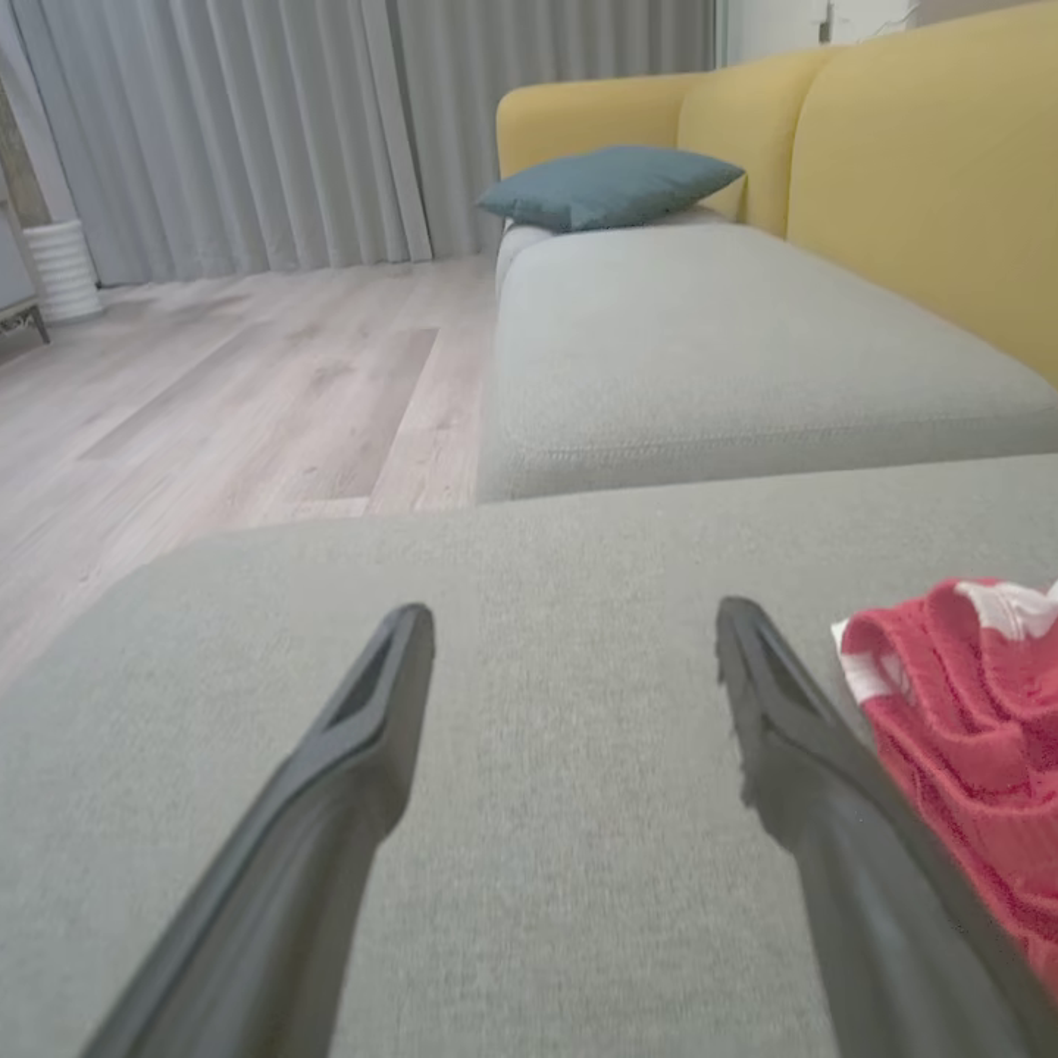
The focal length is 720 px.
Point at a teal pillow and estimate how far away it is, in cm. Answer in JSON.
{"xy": [620, 185], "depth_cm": 157.7}
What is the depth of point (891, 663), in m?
0.256
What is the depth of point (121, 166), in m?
3.289
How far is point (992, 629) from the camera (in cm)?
24.0
